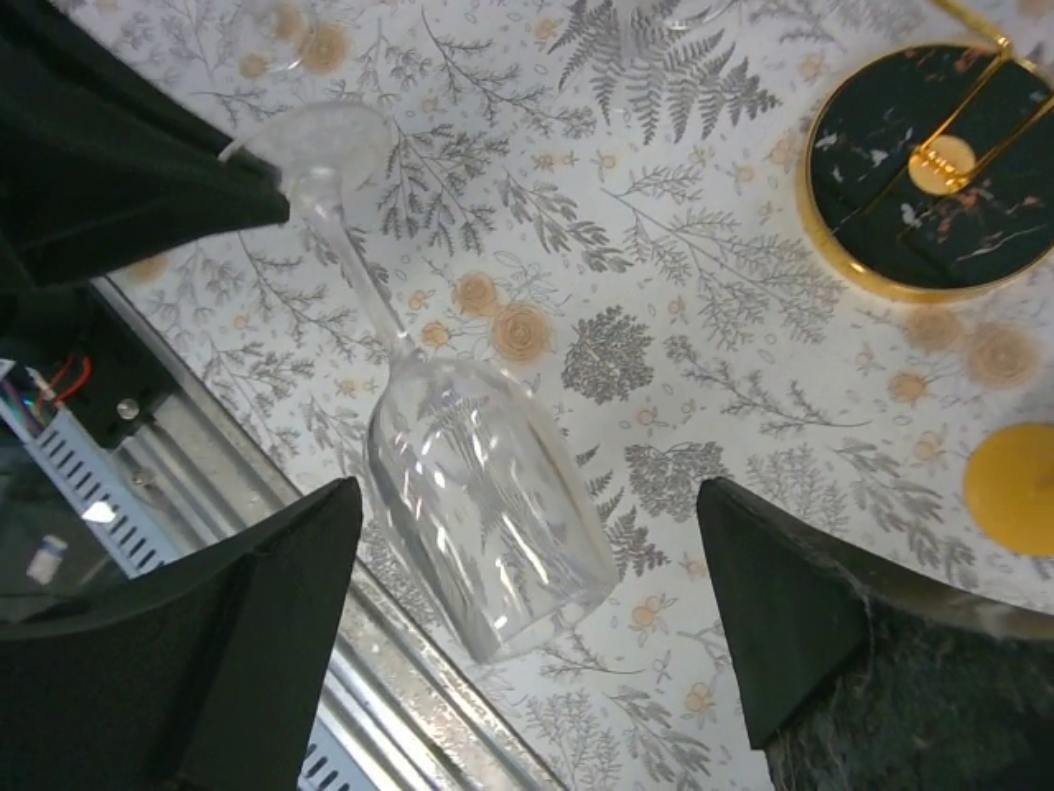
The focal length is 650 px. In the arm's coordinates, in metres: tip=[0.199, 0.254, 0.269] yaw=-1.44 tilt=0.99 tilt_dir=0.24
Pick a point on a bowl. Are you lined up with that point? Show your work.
Bowl: at (486, 511)
Where the gripper would land if lowered straight down: (559, 481)
Error right in the image ≈ -0.020 m
Error up in the image ≈ -0.009 m
Image right, in the arm's axes = (cos(yaw), sin(yaw)) = (cos(-1.44), sin(-1.44)) = (0.130, -0.991)
Image up, in the arm's axes = (-sin(yaw), cos(yaw)) = (0.991, 0.130)
Move = error right × image right + error up × image up = -0.020 × (0.130, -0.991) + (-0.009) × (0.991, 0.130) = (-0.012, 0.019) m
Target = tip + move = (0.199, 0.254) + (-0.012, 0.019) = (0.187, 0.273) m
Length of the move = √((-0.012)² + 0.019²) = 0.022 m
Lined up (within 0.02 m)? 0.022 ≥ 0.02, so no
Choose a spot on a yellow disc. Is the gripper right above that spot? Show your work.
Yellow disc: at (1013, 486)
Where the gripper would land if lowered straight down: (559, 481)
Error right in the image ≈ 0.234 m
Error up in the image ≈ -0.006 m
Image right, in the arm's axes = (cos(yaw), sin(yaw)) = (cos(-1.44), sin(-1.44)) = (0.130, -0.991)
Image up, in the arm's axes = (-sin(yaw), cos(yaw)) = (0.991, 0.130)
Move = error right × image right + error up × image up = 0.234 × (0.130, -0.991) + (-0.006) × (0.991, 0.130) = (0.024, -0.233) m
Target = tip + move = (0.199, 0.254) + (0.024, -0.233) = (0.223, 0.021) m
Length of the move = √(0.024² + (-0.233)²) = 0.234 m
Lined up (within 0.02 m)? 0.234 ≥ 0.02, so no
